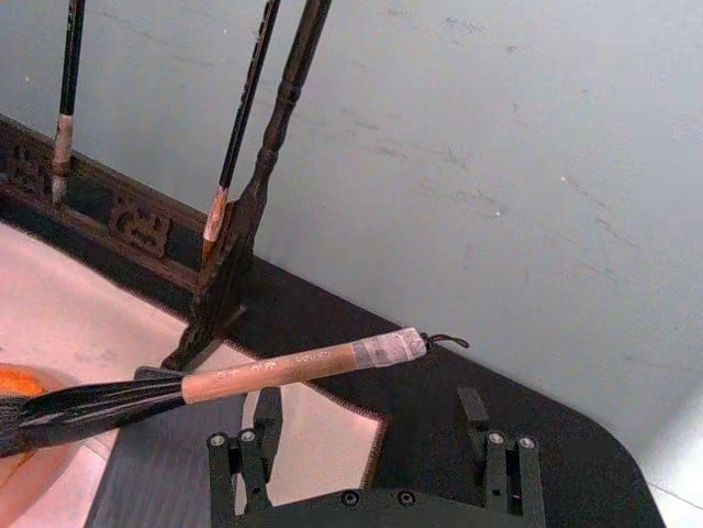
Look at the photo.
(1) What's the range from the camera to the brush at column 276, row 373, in metres?
Solution: roughly 0.207m
(2) How much distance separates the camera from point column 64, row 95, in metres?
Solution: roughly 0.274m
(3) Can you see whether point column 311, row 360 or point column 621, row 487 is farther from the camera?
Solution: point column 621, row 487
(4) Is point column 287, row 176 at less than 0.26m from the camera? Answer yes or no.
Solution: no
(5) I want to know how far point column 581, row 441 is from the camera. (Unit: metres)
Solution: roughly 0.404m
(6) Need depth of point column 179, row 195 from the camera. (Unit: metres)
Solution: roughly 0.501m
(7) distance the brush at column 276, row 373 and point column 64, row 95
(Unit: metres)
Solution: roughly 0.228m
